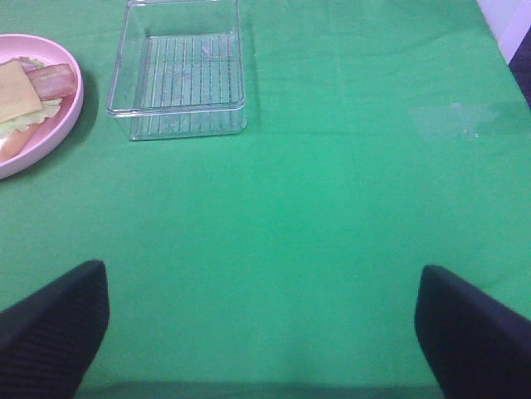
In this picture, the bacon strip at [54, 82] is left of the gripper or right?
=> left
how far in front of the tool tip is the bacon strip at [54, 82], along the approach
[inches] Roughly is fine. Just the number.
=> 14
